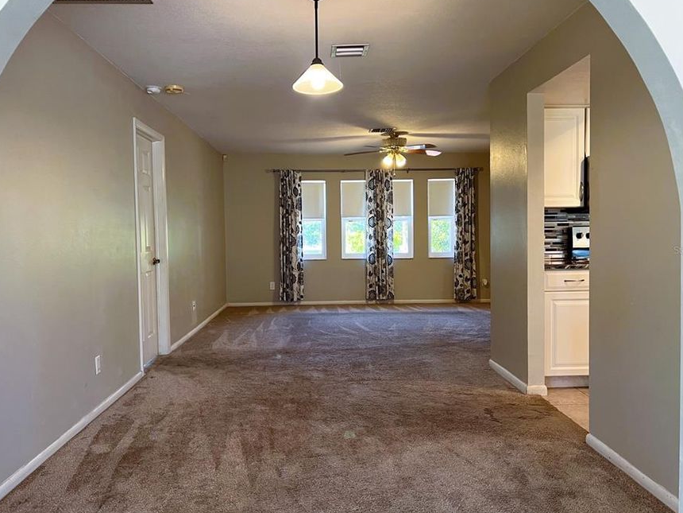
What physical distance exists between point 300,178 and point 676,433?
21.9ft

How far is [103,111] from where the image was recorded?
11.5ft

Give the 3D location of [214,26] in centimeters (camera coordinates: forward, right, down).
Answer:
(296, -77, -138)

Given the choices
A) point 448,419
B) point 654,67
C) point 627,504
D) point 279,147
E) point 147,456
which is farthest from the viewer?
point 279,147

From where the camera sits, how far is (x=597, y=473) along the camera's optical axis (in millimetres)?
2413

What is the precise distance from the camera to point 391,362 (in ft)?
14.9

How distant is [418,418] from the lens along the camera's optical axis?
10.4 feet

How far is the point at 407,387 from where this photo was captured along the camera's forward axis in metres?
3.80

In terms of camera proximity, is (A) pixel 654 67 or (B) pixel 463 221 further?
(B) pixel 463 221

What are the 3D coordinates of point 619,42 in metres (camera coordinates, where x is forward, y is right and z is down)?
(2.39, 1.34, -1.03)

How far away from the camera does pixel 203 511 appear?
83.3 inches

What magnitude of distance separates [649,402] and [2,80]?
10.9 ft

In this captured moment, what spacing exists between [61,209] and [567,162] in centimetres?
356

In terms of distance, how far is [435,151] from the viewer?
609cm

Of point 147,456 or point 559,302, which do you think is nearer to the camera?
point 147,456

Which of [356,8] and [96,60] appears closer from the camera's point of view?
[356,8]

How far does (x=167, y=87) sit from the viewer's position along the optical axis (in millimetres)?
4199

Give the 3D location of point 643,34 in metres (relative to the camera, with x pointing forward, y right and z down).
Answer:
(1.15, 0.70, -0.52)

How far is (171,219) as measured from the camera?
515 cm

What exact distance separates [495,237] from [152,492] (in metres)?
3.11

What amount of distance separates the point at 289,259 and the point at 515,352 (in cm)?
483

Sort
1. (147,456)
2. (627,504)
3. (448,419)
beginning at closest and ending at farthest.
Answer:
(627,504)
(147,456)
(448,419)

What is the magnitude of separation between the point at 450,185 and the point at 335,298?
270 centimetres
